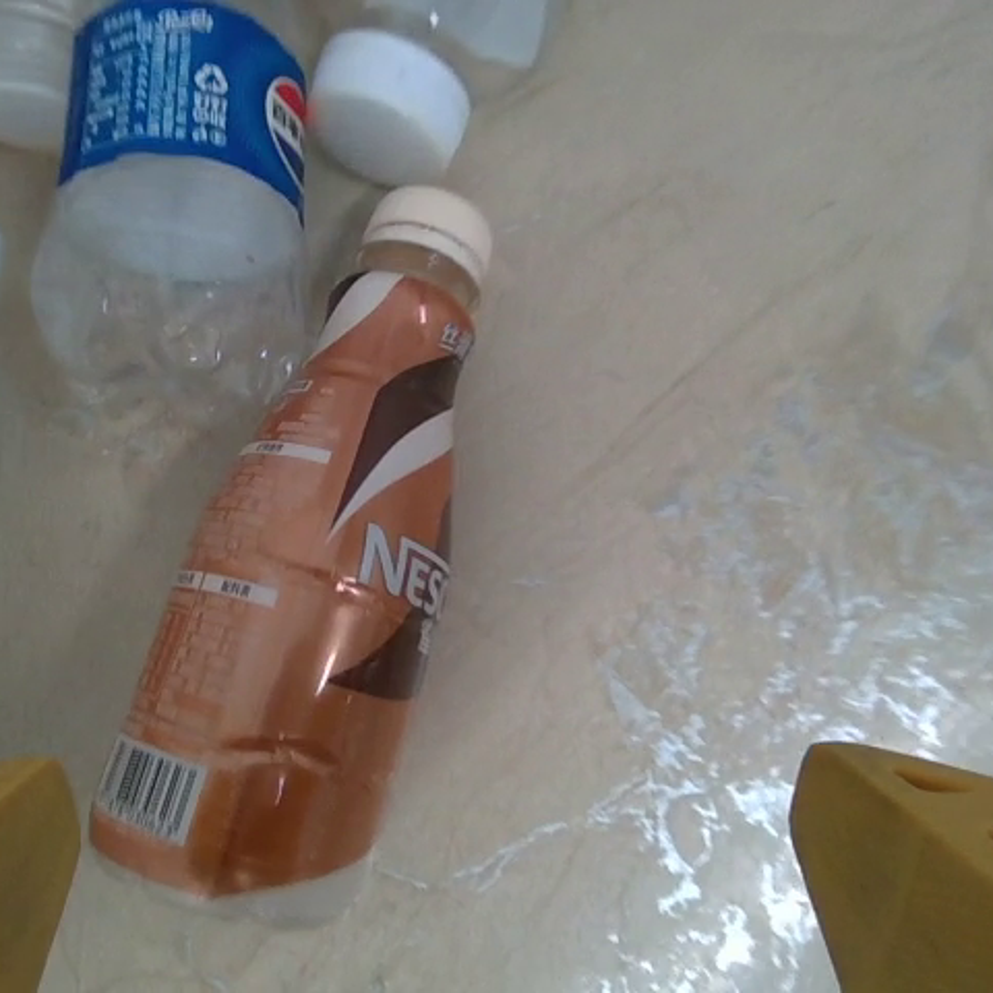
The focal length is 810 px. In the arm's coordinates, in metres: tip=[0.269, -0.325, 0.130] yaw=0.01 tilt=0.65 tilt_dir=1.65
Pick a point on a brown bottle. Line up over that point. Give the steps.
Brown bottle: pixel (315, 600)
Where the gripper would land: (447, 713)
Offset right in the image ~ -0.024 m
Offset up in the image ~ 0.025 m
Image right, in the arm's axes = (cos(yaw), sin(yaw)) = (cos(0.01), sin(0.01)) = (1.000, 0.010)
Image up, in the arm's axes = (-sin(yaw), cos(yaw)) = (-0.010, 1.000)
Move = offset right * image right + offset up * image up = -0.024 * (1.000, 0.010) + 0.025 * (-0.010, 1.000) = (-0.024, 0.025) m
New position = tip + move = (0.269, -0.325) + (-0.024, 0.025) = (0.245, -0.300) m
Distance to move = sqrt((-0.024)**2 + 0.025**2) = 0.035 m
Already lined up (within 0.02 m)? 0.035 >= 0.02, so no
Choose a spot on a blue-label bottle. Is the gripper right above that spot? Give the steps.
Blue-label bottle: pixel (181, 187)
Where the gripper would land: (447, 713)
Offset right in the image ~ -0.056 m
Offset up in the image ~ 0.113 m
Image right, in the arm's axes = (cos(yaw), sin(yaw)) = (cos(0.01), sin(0.01)) = (1.000, 0.010)
Image up, in the arm's axes = (-sin(yaw), cos(yaw)) = (-0.010, 1.000)
Move = offset right * image right + offset up * image up = -0.056 * (1.000, 0.010) + 0.113 * (-0.010, 1.000) = (-0.057, 0.112) m
New position = tip + move = (0.269, -0.325) + (-0.057, 0.112) = (0.212, -0.213) m
Distance to move = sqrt((-0.057)**2 + 0.112**2) = 0.126 m
Lined up (within 0.02 m)? 0.126 >= 0.02, so no
